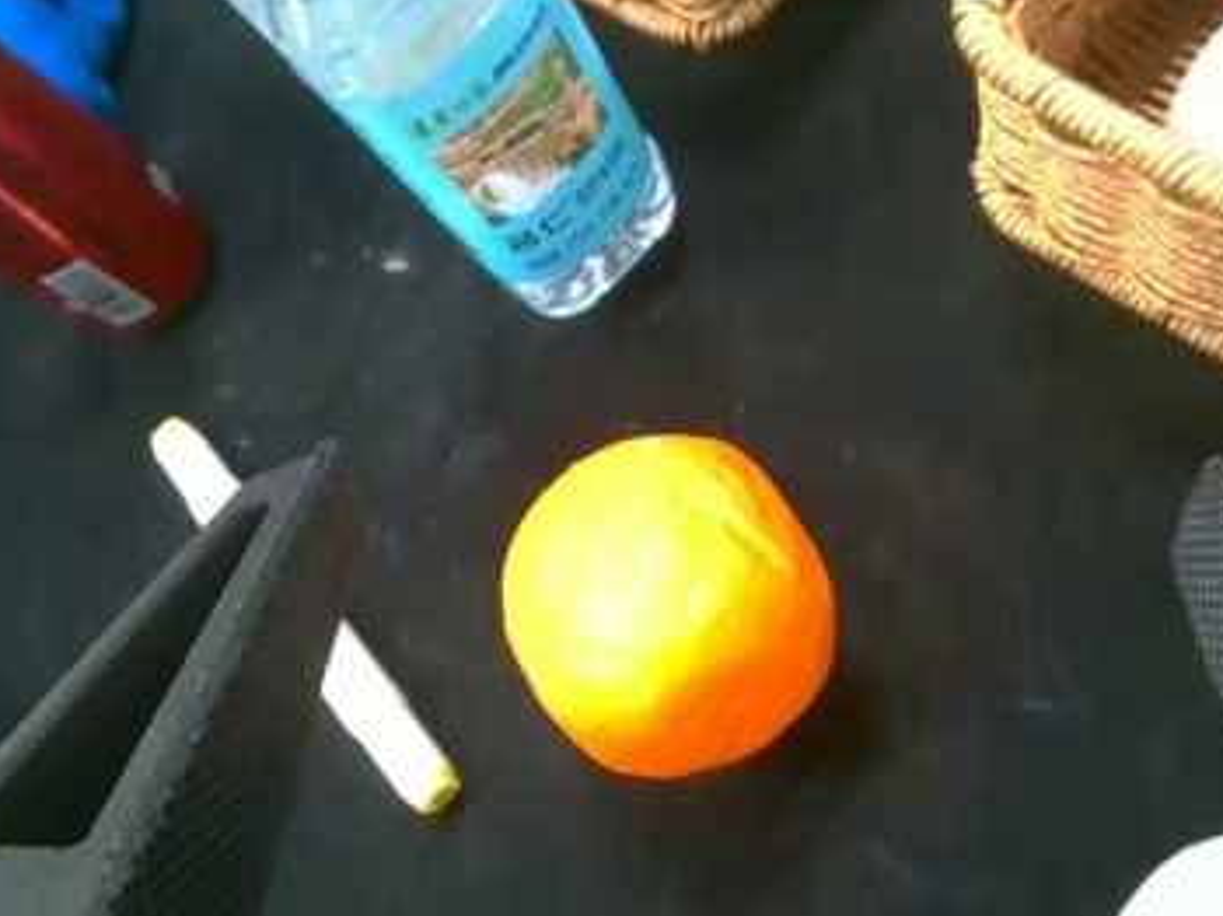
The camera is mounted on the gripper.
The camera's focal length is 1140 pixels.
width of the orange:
7 centimetres
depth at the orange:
23 centimetres
